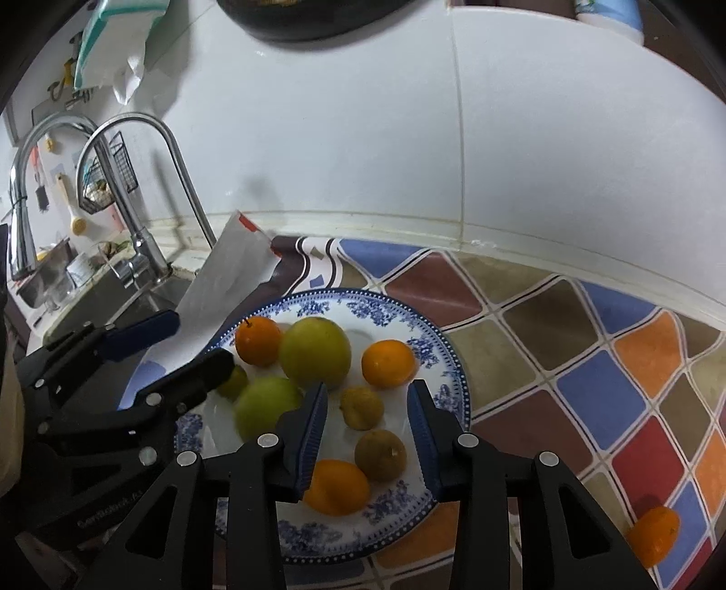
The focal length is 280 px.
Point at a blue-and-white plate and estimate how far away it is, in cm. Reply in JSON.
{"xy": [311, 537], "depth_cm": 11.1}
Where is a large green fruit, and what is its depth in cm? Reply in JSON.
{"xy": [313, 349], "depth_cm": 17.0}
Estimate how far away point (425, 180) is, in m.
0.211
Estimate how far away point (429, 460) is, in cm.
7.6
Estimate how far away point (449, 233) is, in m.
0.234
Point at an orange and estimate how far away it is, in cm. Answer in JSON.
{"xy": [339, 490], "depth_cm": 11.6}
